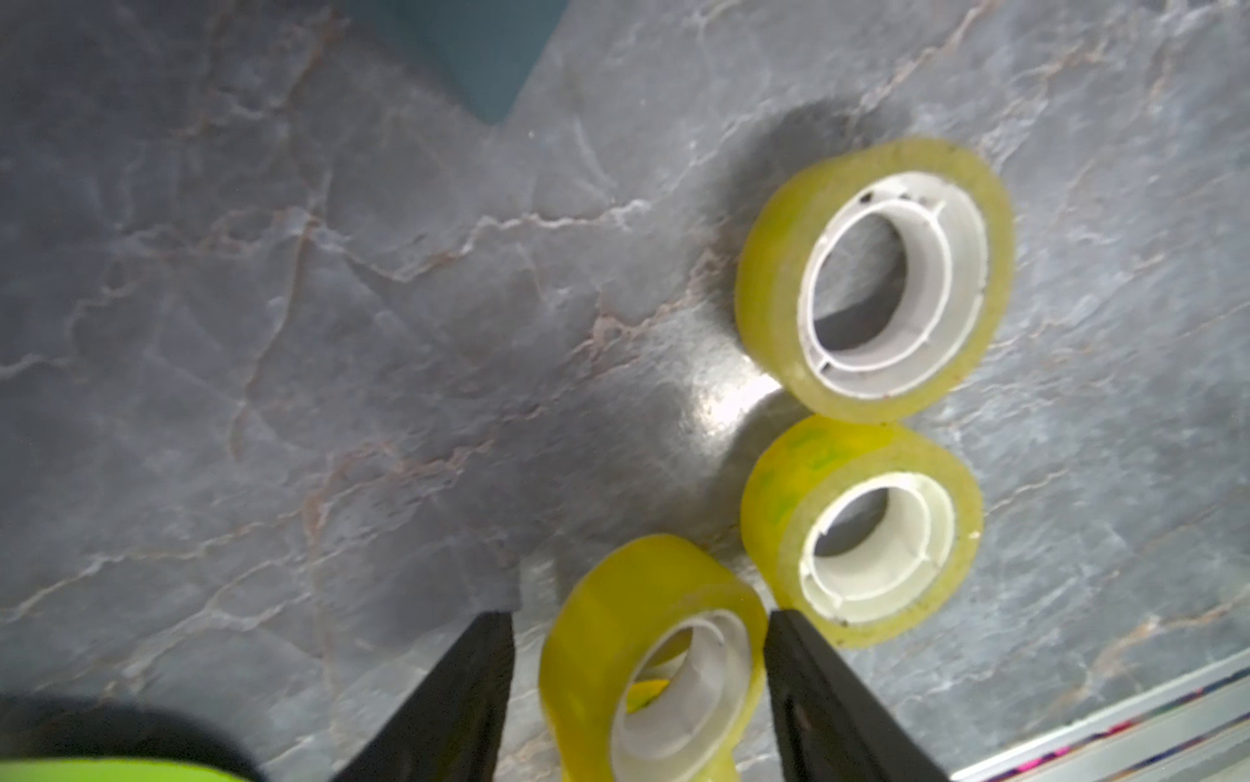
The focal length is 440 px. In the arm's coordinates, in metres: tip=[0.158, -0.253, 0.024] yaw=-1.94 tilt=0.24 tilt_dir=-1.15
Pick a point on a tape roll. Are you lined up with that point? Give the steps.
Tape roll: pixel (643, 650)
Where the gripper would land: (631, 633)
Offset right in the image ≈ 0.000 m
Offset up in the image ≈ 0.010 m, ignoring height (the point only appears below the landing spot because of the viewpoint)
Image right, in the arm's axes = (cos(yaw), sin(yaw)) = (cos(-1.94), sin(-1.94)) = (-0.361, -0.933)
Image up, in the arm's axes = (-sin(yaw), cos(yaw)) = (0.933, -0.361)
Move = offset right * image right + offset up * image up = 0.000 * (-0.361, -0.933) + 0.010 * (0.933, -0.361) = (0.009, -0.004) m
New position = tip + move = (0.158, -0.253) + (0.009, -0.004) = (0.167, -0.257) m
Distance to move = sqrt(0.009^2 + (-0.004)^2) = 0.010 m
Lined up (within 0.02 m)? 0.010 < 0.02, so yes
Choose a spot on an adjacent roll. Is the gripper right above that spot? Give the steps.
Adjacent roll: pixel (863, 527)
Where the gripper would land: (631, 633)
Offset right in the image ≈ 0.061 m
Offset up in the image ≈ 0.011 m
Image right, in the arm's axes = (cos(yaw), sin(yaw)) = (cos(-1.94), sin(-1.94)) = (-0.361, -0.933)
Image up, in the arm's axes = (-sin(yaw), cos(yaw)) = (0.933, -0.361)
Move = offset right * image right + offset up * image up = 0.061 * (-0.361, -0.933) + 0.011 * (0.933, -0.361) = (-0.012, -0.061) m
New position = tip + move = (0.158, -0.253) + (-0.012, -0.061) = (0.146, -0.314) m
Distance to move = sqrt((-0.012)^2 + (-0.061)^2) = 0.062 m
Lined up (within 0.02 m)? 0.062 >= 0.02, so no
